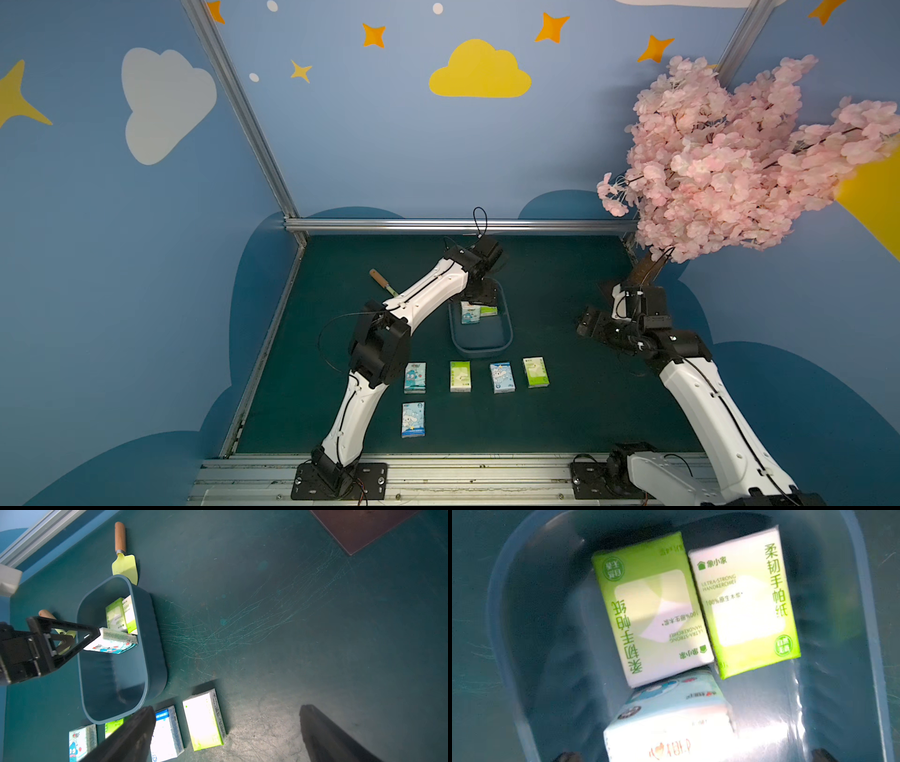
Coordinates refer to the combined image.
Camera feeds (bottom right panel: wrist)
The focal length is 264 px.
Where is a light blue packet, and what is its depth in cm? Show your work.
Location: (670, 740)
Opposite edges: (606, 749), (730, 708)
Size in pixels = sqrt((730 - 606)^2 + (749 - 708)^2) = 131 px
Actual size: about 5.5 cm
Distance from the camera = focal length * actual size / size in pixels = 264 * 5.5 / 131 = 11.1 cm
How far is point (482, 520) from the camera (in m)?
0.161
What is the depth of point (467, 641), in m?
0.168
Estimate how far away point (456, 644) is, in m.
0.168
